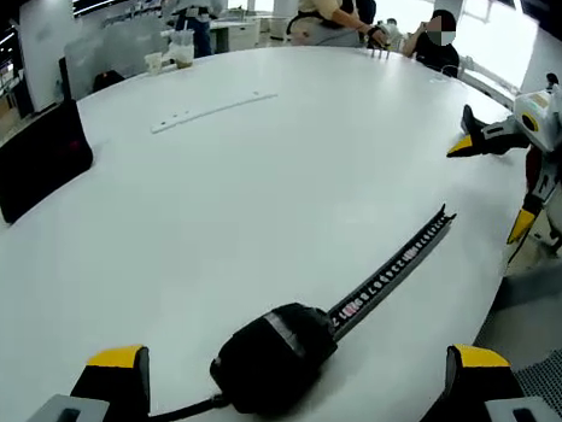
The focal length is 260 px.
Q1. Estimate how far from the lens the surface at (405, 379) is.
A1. The surface at (405, 379) sits about 17.1 centimetres away.

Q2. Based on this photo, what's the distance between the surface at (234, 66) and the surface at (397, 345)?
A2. Around 88.7 centimetres, point to point.

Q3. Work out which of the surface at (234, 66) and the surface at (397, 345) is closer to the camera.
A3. The surface at (397, 345) is nearer.

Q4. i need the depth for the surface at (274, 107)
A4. It's about 51.6 centimetres away.

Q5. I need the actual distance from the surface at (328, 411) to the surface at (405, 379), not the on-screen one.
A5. Estimated: 7.7 centimetres.

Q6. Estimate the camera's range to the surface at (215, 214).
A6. I'd estimate 29.9 centimetres.

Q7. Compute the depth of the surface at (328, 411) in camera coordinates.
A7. Maybe 15.5 centimetres.

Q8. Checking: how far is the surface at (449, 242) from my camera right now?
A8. 28.0 centimetres from the camera.

